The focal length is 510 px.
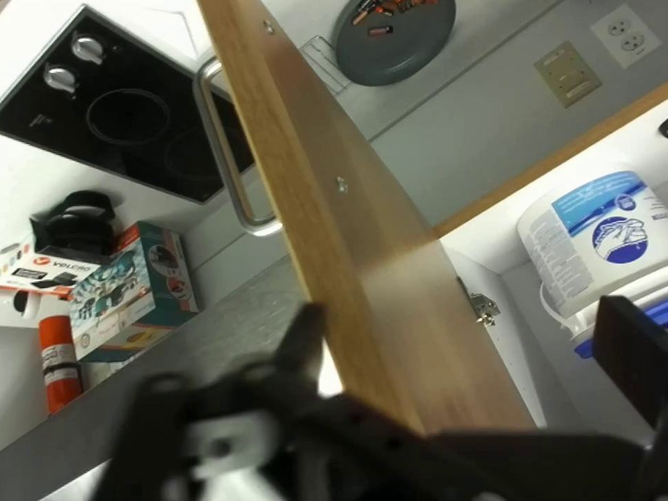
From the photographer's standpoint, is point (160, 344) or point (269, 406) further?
point (160, 344)

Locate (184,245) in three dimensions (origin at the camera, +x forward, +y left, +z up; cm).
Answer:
(132.5, 38.3, 1.2)

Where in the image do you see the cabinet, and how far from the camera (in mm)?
[493, 240], 688 mm

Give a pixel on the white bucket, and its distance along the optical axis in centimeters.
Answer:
(604, 243), 55.6 centimeters

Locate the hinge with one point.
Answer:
[484,309]

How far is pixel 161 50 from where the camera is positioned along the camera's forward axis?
31.97 inches

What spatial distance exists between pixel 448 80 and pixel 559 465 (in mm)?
1010

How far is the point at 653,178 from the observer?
682 millimetres

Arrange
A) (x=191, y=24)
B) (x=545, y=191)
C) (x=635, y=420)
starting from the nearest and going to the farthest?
1. (x=545, y=191)
2. (x=635, y=420)
3. (x=191, y=24)

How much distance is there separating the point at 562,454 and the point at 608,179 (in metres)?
0.574

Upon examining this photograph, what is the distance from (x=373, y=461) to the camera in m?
0.081

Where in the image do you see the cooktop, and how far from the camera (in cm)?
(116,111), 88.8 cm

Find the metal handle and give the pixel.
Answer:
(223, 153)

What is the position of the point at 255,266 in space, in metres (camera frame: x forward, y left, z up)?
(1.204, 0.183, -0.037)

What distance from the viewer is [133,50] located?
794 mm

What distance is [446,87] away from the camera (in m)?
1.011

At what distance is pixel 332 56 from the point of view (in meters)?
0.947

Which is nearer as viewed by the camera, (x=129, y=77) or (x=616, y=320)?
(x=616, y=320)

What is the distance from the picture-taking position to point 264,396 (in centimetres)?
10.8

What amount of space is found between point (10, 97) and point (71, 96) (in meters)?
0.083

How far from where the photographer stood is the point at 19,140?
2.886 feet

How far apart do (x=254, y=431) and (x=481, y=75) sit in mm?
986
